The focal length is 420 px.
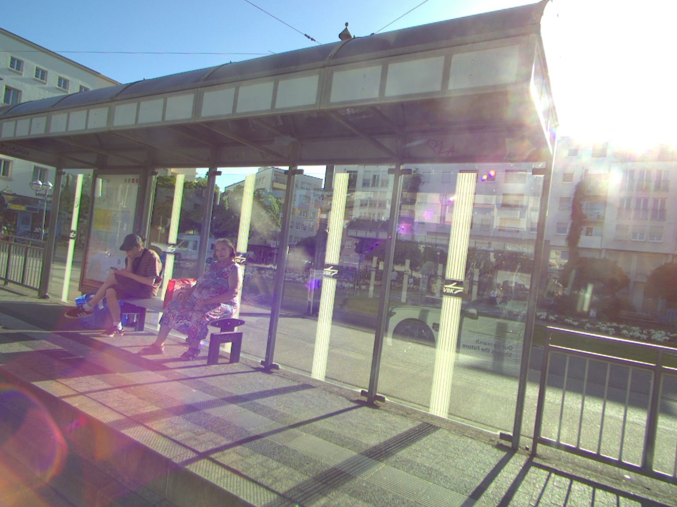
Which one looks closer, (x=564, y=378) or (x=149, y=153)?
(x=149, y=153)

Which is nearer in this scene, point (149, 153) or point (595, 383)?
point (149, 153)

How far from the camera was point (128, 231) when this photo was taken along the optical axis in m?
6.18

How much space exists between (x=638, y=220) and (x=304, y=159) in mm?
48778

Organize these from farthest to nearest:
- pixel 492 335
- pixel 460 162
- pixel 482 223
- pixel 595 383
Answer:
pixel 482 223, pixel 492 335, pixel 595 383, pixel 460 162

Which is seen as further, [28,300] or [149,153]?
[28,300]

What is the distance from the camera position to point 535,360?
8.98m

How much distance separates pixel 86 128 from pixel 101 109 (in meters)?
0.27

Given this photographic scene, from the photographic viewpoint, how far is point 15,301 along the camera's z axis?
21.6 ft

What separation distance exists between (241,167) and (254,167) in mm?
171

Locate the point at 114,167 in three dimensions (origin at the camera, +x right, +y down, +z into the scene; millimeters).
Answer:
(-3473, -1278, 6587)

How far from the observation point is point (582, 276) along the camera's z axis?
2769 cm

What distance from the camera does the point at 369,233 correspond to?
33.5m

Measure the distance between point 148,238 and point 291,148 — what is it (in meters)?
2.84

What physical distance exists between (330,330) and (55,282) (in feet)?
22.8

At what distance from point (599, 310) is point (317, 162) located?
1152 inches

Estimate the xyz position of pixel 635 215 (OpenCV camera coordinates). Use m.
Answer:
(30.53, -3.73, 42.50)

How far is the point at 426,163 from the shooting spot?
3.86 meters

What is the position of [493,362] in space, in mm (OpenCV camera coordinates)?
(3209, 2166, 8497)

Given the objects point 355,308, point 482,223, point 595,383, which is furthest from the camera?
point 482,223

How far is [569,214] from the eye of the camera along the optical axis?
152 feet

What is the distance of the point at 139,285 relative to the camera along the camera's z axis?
5.17 metres

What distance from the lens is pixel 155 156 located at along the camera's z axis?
6.02 metres
